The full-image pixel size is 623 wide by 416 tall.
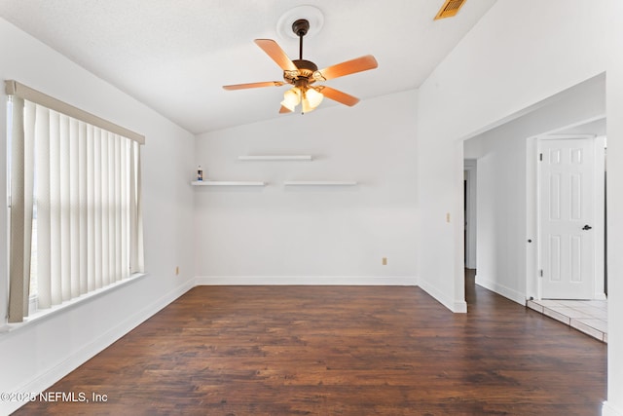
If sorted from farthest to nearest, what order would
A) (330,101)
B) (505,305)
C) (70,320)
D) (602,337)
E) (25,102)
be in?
(330,101), (505,305), (602,337), (70,320), (25,102)

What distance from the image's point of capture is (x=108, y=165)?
8.59ft

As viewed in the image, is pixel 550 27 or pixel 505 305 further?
pixel 505 305

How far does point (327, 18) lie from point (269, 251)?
3.34 meters

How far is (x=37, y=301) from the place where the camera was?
78.5 inches

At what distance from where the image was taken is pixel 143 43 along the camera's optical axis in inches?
84.8

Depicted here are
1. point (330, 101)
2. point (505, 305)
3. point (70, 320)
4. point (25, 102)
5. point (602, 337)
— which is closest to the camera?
point (25, 102)

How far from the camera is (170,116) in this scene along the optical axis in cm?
369

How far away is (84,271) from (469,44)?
420 centimetres

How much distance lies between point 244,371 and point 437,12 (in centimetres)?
341

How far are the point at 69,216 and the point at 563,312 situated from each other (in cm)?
479

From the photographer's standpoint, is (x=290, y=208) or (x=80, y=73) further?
(x=290, y=208)

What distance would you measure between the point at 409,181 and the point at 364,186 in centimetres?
72

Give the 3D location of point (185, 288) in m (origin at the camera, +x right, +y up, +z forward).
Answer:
(-1.87, -1.20, 4.27)

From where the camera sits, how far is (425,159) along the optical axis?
4.26 meters

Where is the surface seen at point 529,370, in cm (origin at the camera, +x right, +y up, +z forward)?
(167, -125, 220)

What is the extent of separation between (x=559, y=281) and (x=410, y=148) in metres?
2.59

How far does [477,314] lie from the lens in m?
3.33

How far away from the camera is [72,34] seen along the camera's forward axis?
1.94 m

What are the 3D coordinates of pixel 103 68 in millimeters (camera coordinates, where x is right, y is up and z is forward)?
(-1736, 1163, 2398)

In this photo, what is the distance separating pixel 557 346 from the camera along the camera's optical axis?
2.56m

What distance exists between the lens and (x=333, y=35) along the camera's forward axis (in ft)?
8.42
